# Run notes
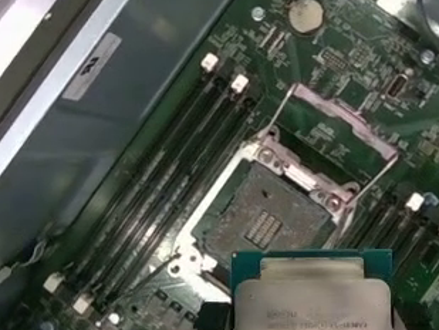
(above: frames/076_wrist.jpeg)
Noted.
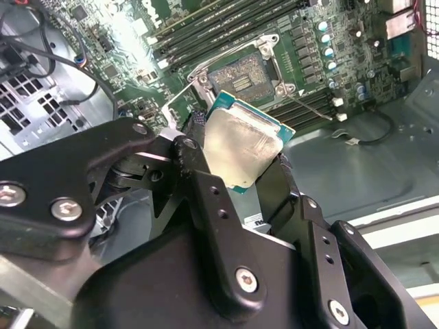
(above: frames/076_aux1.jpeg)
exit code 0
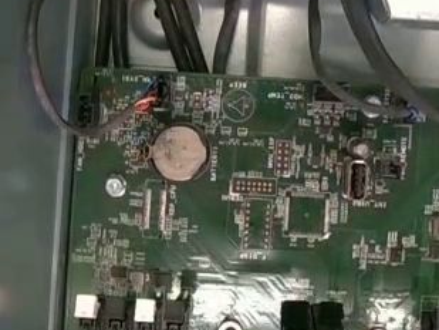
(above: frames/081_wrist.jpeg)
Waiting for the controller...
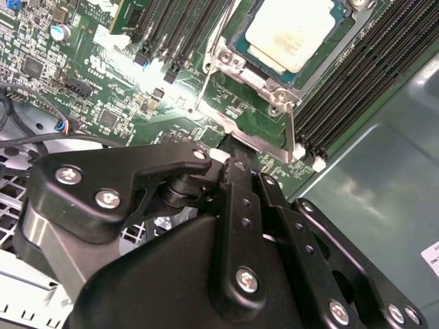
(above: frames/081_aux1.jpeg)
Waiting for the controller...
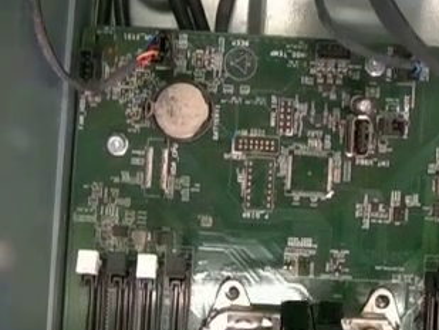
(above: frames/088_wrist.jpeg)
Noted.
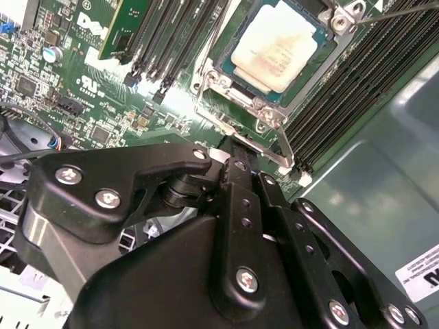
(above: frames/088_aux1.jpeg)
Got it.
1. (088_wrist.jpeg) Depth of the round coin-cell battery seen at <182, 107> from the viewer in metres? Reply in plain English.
0.207 meters.
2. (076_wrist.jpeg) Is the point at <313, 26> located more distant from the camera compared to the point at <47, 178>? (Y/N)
Y
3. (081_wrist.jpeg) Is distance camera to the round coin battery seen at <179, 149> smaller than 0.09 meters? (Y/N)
N
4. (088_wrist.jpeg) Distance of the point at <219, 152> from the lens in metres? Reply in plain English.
It's 0.213 meters away.
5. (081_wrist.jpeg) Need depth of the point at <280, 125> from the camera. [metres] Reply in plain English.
About 0.212 meters from the camera.
